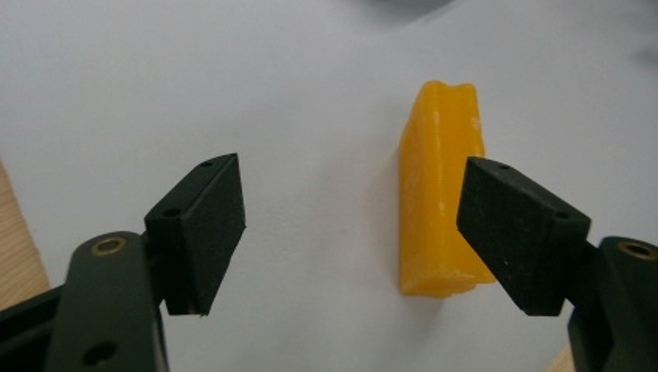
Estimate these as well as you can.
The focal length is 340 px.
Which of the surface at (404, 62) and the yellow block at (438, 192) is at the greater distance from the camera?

The surface at (404, 62).

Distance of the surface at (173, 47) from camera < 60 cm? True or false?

True.

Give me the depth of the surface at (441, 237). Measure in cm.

About 14.5 cm.

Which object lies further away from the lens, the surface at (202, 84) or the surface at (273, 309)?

The surface at (202, 84).

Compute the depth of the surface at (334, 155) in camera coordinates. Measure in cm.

About 23.7 cm.

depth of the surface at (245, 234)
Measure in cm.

About 20.8 cm.

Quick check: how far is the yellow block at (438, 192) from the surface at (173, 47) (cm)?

About 24.1 cm.

